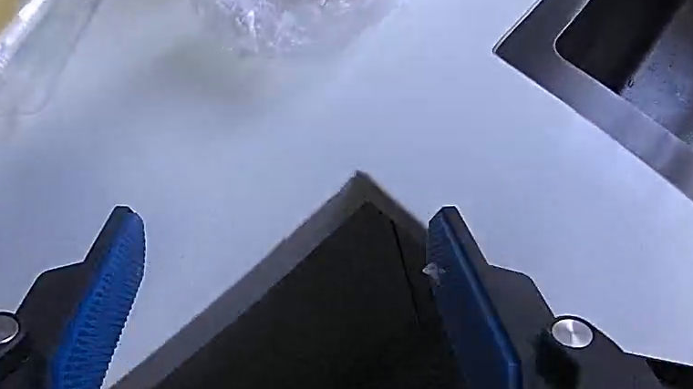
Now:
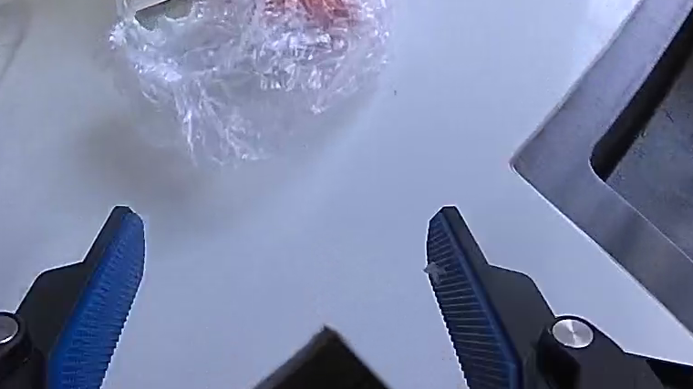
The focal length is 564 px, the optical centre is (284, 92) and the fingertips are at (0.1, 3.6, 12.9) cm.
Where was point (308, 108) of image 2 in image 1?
[339, 3]
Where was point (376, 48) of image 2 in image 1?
out of view
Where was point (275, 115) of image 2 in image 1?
[315, 11]
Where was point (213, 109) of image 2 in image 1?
[269, 9]
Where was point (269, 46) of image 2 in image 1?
out of view
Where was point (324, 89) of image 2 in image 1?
out of view
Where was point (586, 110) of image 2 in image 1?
[553, 14]
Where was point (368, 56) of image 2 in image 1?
out of view
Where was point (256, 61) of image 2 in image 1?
out of view
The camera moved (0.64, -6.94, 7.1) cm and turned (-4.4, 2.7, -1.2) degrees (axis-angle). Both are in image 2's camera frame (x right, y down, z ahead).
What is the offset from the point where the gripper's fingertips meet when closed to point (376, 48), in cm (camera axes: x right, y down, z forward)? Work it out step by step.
In image 1: out of view, so can't triangulate
Estimated depth ~ 23.7 cm
Right of the camera = (x - centre x) * depth / focal length = (376 - 284) * 23.7 / 564 = 3.9 cm
Down from the camera = (y - centre y) * depth / focal length = (48 - 92) * 23.7 / 564 = -1.8 cm
Offset = (right, down, depth) - fingertips = (3.9, -1.8, 23.7) - (0.1, 3.6, 12.9) = (3.8, -5.4, 10.8) cm
Is that point where the fingertips would close? no
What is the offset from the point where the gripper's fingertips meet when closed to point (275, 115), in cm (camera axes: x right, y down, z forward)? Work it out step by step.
In image 1: (315, 11)
Lens distortion: small
Without the rotation = (315, 11) rotated by (4.4, -2.7, 1.2) degrees = (291, -33)
Parallax in y = -33 - 115 = -148 px
Pixels from centre = -33 - 92 = -125 px
Depth = (focal length * move down - pixels from centre * move ahead) / parallax = (564 * (-6.94) - (-125) * 7.1) / (-148) = (-3914.16 - (-887.5)) / (-148) = -3026.66 / (-148) = 20.5 cm
Right of the camera = (x - centre x) * depth / focal length = (275 - 284) * 20.5 / 564 = -0.3 cm
Down from the camera = (y - centre y) * depth / focal length = (115 - 92) * 20.5 / 564 = 0.8 cm
Offset = (right, down, depth) - fingertips = (-0.3, 0.8, 20.5) - (0.1, 3.6, 12.9) = (-0.4, -2.8, 7.6) cm
Is that point where the fingertips would close? no
